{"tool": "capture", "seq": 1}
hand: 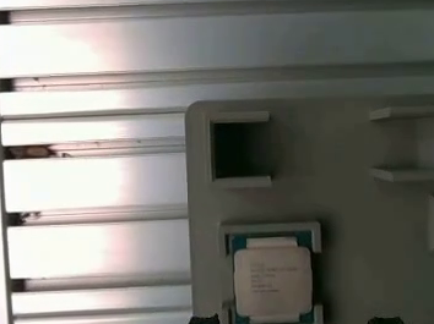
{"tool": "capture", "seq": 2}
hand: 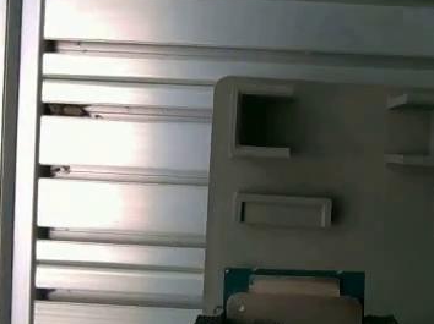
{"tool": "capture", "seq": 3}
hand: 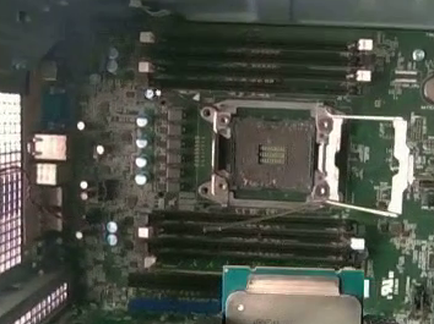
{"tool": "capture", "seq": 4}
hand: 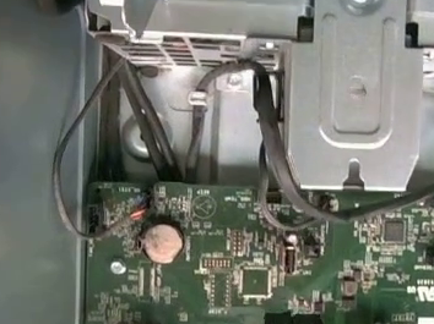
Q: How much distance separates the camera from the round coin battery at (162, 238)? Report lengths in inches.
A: 10.1in
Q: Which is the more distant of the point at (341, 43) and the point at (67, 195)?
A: The point at (67, 195)
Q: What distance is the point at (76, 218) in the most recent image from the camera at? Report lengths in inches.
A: 9.9in
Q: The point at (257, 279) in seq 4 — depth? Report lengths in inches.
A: 10.3in
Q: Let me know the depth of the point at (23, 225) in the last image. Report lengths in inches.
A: 7.6in
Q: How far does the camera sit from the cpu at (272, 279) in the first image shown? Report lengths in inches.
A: 10.6in
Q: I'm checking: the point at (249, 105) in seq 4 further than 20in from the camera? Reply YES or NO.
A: NO
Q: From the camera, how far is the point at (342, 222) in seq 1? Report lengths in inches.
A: 11.0in
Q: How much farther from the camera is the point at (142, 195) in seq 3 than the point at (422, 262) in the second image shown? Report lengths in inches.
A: 2.8in
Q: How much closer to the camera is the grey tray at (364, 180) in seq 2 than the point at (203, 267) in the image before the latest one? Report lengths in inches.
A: 2.7in
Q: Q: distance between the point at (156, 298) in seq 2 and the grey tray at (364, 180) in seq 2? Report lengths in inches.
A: 6.0in
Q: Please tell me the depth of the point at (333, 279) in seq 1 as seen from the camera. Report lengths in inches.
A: 11.1in
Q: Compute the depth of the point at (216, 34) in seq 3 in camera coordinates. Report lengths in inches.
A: 13.5in
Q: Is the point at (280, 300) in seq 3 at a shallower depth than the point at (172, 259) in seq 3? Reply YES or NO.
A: YES
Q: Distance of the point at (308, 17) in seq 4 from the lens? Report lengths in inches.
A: 6.9in
